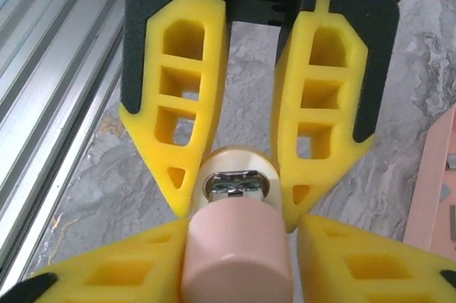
Query: Which way should I jog the tool to line it up with the aluminium rail seen at 33,54, left or right?
Result: left
Query: In which lateral direction, left or right, does the salmon-pink tray seen at 427,200 sit relative to the gripper?
Result: right
Query: Left/right offset of the pink lid seen at 236,265 with respect to the end effector (m)? Number only. Positive means right.
Result: -0.003
Query: Going 0.1 m along the direction the fingers point: short of the aluminium rail seen at 33,54 still?
Result: yes
Query: Distance from the jaw tips to the salmon-pink tray seen at 427,200 along the approach axis (m)? Number only.
Result: 0.129
Query: Need depth of the pink lid seen at 236,265 from the camera. Answer in m. Number only.
Result: 0.066
